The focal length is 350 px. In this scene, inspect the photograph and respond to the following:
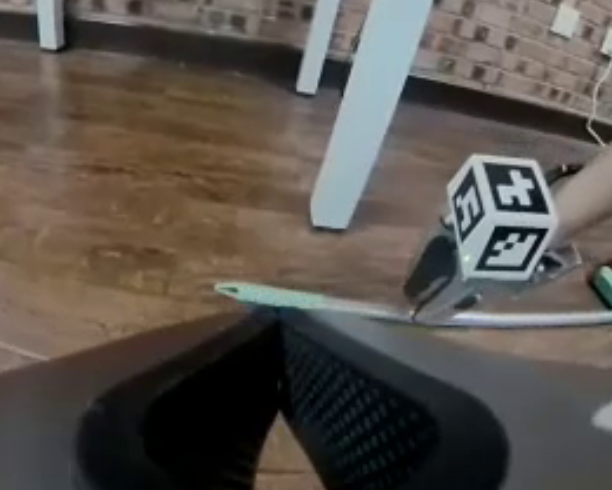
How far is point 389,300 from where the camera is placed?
0.466 metres

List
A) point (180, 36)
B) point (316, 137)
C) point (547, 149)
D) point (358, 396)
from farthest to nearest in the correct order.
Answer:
point (547, 149) > point (180, 36) > point (316, 137) > point (358, 396)

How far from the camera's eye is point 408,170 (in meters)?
0.708

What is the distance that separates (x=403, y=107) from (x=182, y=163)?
68.8 centimetres

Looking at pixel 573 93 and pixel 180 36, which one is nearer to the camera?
pixel 180 36

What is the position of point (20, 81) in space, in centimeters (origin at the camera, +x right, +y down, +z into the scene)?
(-65.0, -32.8, 59.6)

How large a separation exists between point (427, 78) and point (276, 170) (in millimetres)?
639

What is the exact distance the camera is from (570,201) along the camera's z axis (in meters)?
0.256

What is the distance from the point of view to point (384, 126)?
15.97 inches

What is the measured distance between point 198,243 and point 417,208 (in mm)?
377

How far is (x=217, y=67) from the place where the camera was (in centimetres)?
86.7

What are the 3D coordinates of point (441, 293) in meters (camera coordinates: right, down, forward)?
(0.136, 0.052, 0.365)

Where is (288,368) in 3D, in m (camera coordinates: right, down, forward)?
(-0.005, 0.039, 0.114)

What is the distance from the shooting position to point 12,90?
22.30 inches

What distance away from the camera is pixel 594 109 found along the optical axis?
1.085 metres

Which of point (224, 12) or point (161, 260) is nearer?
point (161, 260)

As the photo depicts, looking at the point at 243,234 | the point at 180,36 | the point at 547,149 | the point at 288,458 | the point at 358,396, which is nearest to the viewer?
the point at 358,396

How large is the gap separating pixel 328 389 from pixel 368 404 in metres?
0.016

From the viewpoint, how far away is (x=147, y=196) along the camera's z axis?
19.07 inches

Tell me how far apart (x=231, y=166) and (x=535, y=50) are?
1018 millimetres

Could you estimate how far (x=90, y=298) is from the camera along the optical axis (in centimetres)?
36.1

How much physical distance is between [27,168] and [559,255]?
701 mm

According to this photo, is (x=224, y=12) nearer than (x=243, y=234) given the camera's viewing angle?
No
